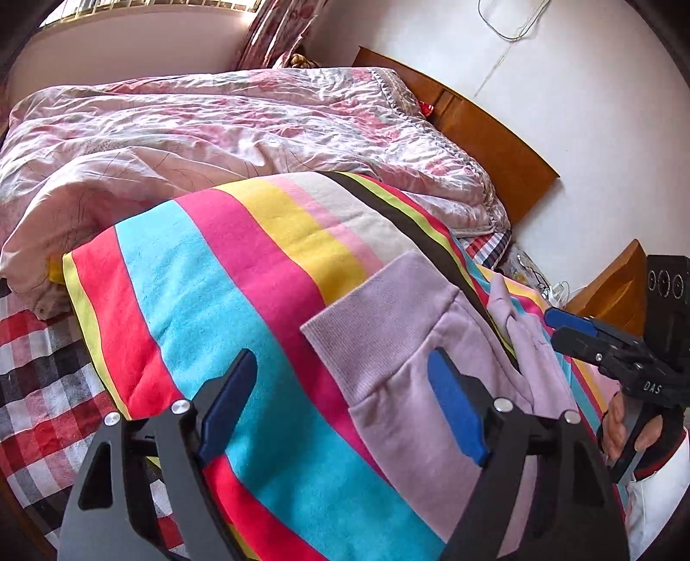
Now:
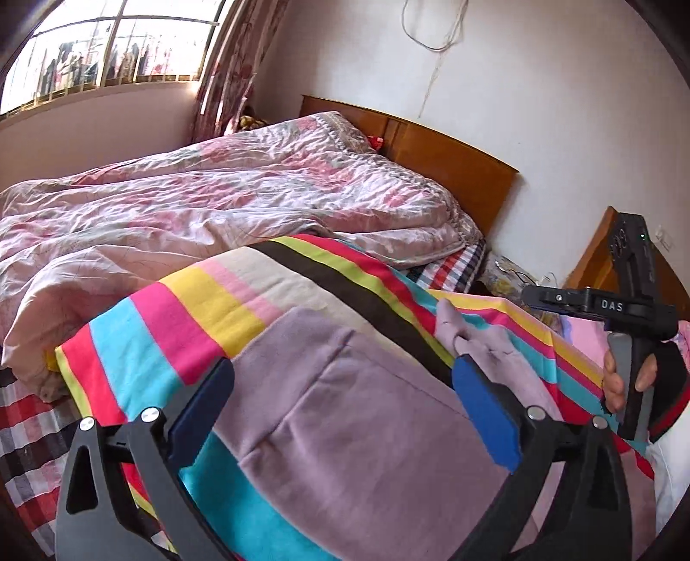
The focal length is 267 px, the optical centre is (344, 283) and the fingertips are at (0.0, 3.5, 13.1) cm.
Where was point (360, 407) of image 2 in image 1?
[464, 362]
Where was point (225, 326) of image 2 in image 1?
[306, 248]
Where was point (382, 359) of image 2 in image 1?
[479, 320]
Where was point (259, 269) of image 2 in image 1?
[335, 196]
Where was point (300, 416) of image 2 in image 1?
[422, 361]
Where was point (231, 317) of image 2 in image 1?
[313, 239]
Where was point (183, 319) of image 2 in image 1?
[252, 231]
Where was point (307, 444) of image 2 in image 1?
[420, 394]
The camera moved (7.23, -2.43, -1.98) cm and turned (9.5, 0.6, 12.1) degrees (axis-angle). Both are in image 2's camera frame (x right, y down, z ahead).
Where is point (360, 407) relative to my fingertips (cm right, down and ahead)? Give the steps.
Same point in image 1: (464, 362)
Lens distortion: too large to triangulate
Depth ≈ 18.0 cm
Right of the camera ≈ 1.2 cm
Down from the camera ≈ 9.0 cm
Offset = (right, down, depth) - fingertips = (1.2, 9.0, 18.0) - (0.0, 3.5, 13.1) = (1.2, 5.5, 4.9) cm
Between the fingers? no
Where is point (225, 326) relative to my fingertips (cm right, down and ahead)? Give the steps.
Same point in image 1: (306, 248)
Lens distortion: too large to triangulate
Depth ≈ 21.5 cm
Right of the camera ≈ -10.4 cm
Down from the camera ≈ 3.7 cm
Offset = (right, down, depth) - fingertips = (-10.4, 3.7, 21.5) - (0.0, 3.5, 13.1) = (-10.4, 0.2, 8.4) cm
Between the fingers? no
